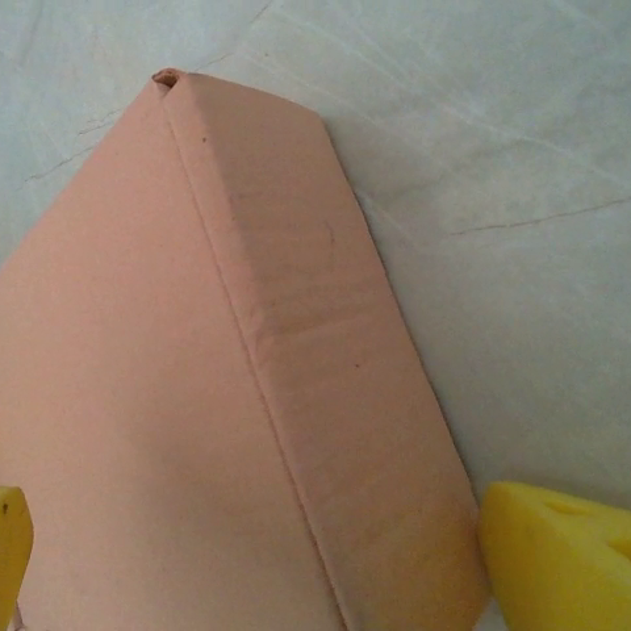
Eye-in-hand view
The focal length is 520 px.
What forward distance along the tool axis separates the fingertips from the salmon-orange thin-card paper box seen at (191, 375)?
0.9 centimeters
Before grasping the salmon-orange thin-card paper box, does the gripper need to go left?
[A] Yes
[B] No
[A] Yes
